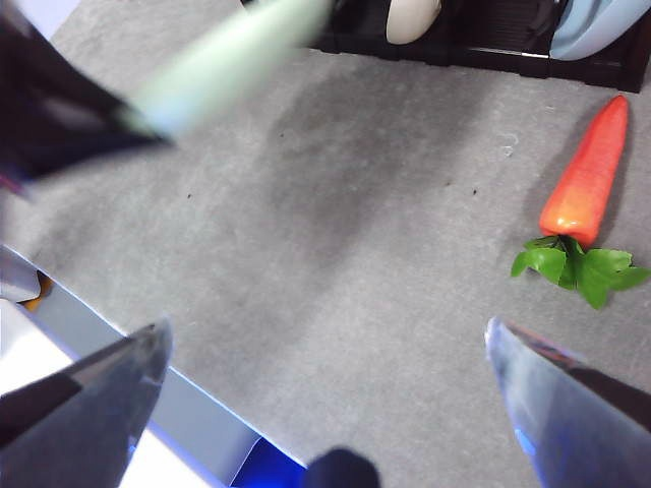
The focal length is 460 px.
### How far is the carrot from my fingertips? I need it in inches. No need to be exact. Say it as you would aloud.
eleven inches

